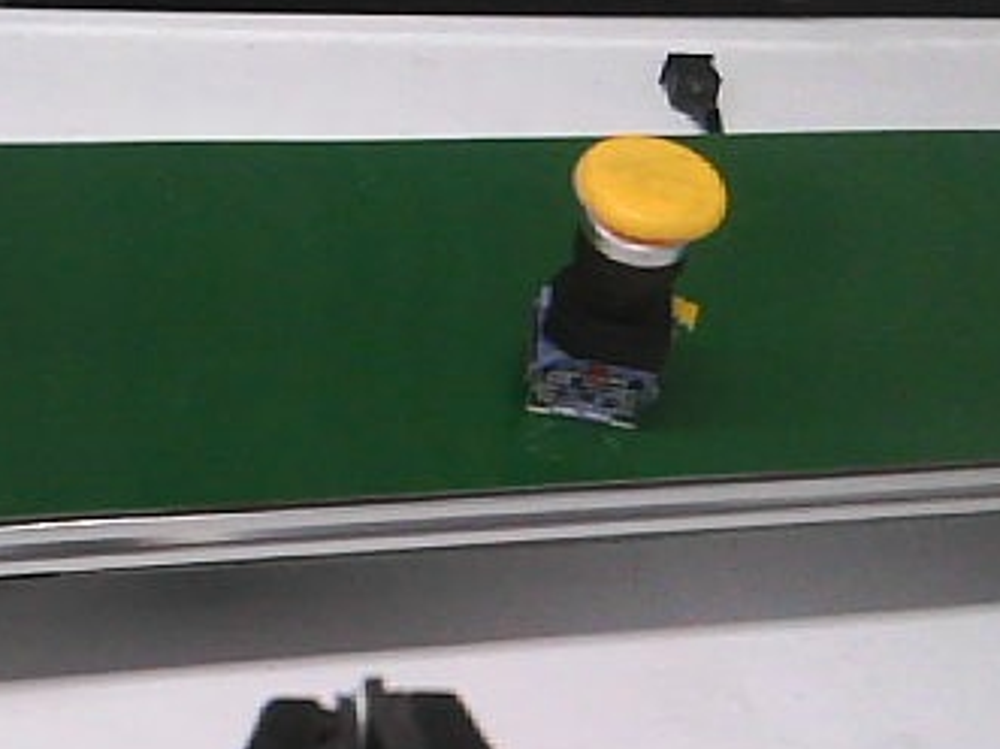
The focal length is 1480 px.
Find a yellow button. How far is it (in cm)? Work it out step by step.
Pixel: (648, 188)
Edges: (575, 190), (723, 190)
Size in pixels = 723 - 575 = 148 px
Physical size: about 3.8 cm
Distance = focal length * physical size / size in pixels = 1480 * 3.8 / 148 = 38.0 cm
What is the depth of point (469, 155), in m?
0.477
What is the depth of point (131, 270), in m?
0.427
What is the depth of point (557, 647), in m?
0.442
